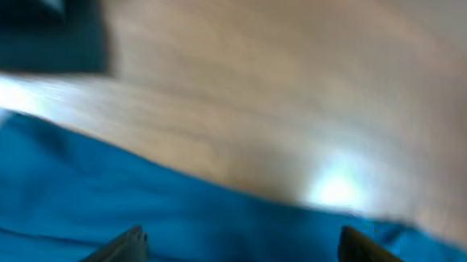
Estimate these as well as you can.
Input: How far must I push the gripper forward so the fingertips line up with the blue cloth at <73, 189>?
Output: That'd be 0.136 m.
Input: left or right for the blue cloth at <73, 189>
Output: Hmm, left.
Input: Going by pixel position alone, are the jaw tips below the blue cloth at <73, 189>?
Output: Yes.
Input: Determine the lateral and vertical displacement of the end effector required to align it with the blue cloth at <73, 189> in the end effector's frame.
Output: The gripper should go 0.166 m to the left and 0.077 m down.
